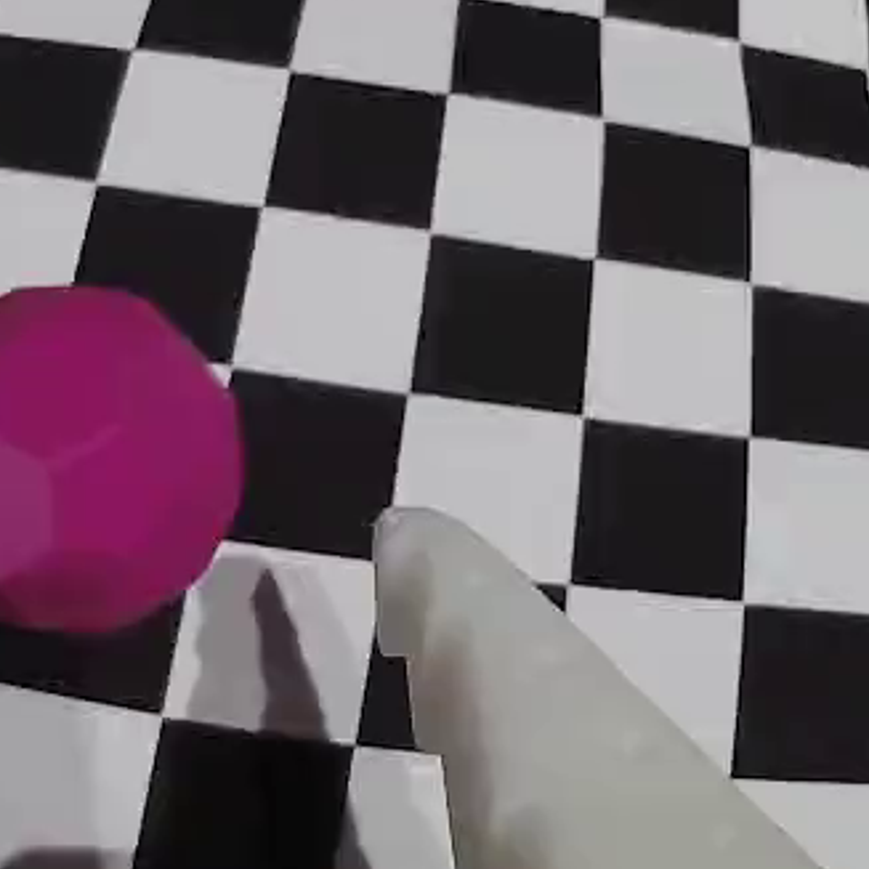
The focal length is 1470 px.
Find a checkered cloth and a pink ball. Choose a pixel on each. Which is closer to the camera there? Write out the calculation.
Checkered cloth: at (540, 147), depth ~ 17.7 cm
Pink ball: at (70, 447), depth ~ 12.6 cm
Compare the depths: 12.6 < 17.7
Closer: pink ball
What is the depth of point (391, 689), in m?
0.145
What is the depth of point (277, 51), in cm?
18.4
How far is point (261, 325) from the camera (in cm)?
16.5
